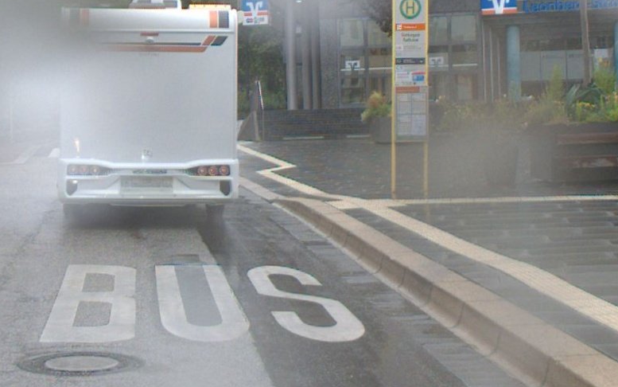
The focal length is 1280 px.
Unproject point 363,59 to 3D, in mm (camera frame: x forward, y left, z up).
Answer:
(47125, -1960, 4662)

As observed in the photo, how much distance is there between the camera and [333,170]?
26212 millimetres

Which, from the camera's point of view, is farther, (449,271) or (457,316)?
(449,271)

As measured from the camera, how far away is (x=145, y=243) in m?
15.5

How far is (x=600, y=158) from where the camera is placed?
1948 cm

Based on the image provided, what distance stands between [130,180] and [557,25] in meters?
33.9

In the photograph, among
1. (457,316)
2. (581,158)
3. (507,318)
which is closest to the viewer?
(507,318)

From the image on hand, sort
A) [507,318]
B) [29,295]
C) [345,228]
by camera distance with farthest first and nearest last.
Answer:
[345,228]
[29,295]
[507,318]

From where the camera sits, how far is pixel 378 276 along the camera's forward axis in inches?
473

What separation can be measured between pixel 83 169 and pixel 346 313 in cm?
617

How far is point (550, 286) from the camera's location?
9.69 m

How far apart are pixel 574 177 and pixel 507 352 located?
12224mm

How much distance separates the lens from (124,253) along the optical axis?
43.3 ft

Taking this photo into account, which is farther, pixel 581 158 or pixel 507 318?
pixel 581 158

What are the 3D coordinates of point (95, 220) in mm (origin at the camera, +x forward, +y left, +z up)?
(15420, 2578, -317)

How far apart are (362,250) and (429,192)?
22.9 feet

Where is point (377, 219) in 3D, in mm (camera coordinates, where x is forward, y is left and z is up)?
(15203, -795, -287)

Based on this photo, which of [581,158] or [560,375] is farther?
[581,158]

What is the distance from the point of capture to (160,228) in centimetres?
1591

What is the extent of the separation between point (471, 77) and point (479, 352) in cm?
3900

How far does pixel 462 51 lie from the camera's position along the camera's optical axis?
153 feet

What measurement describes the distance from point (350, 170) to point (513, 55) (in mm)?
22188

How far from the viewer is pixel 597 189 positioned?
1994 centimetres
